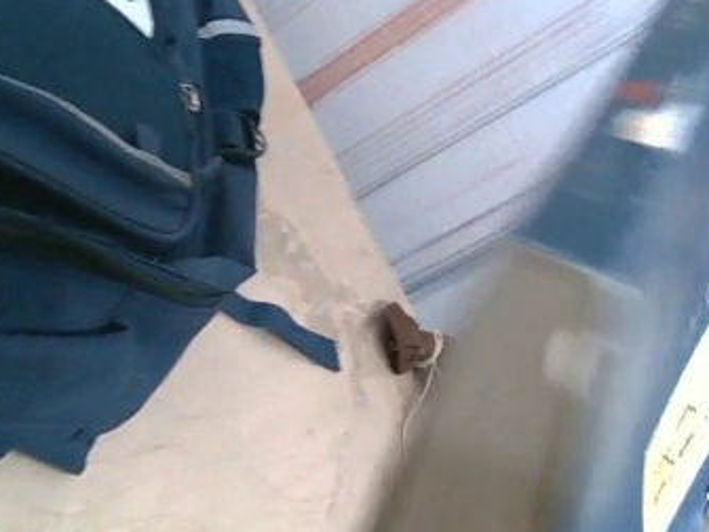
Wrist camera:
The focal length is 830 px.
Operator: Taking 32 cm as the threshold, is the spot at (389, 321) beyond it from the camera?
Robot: yes
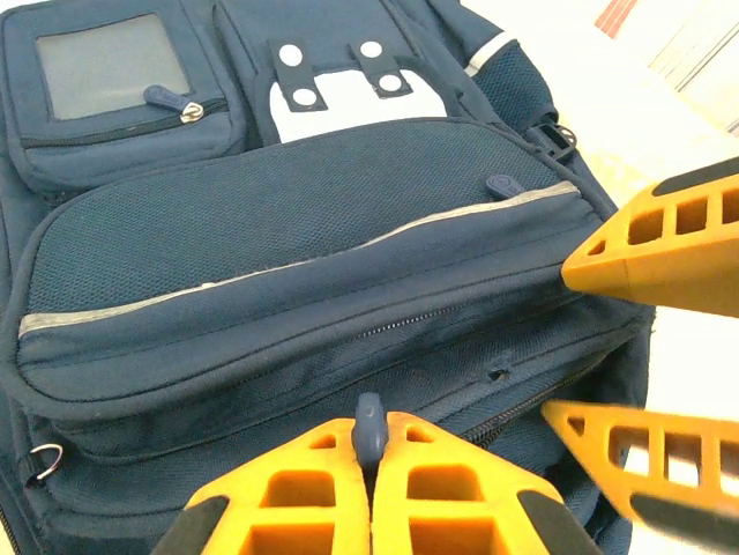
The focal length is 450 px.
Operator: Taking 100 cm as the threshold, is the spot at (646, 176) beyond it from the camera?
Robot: no
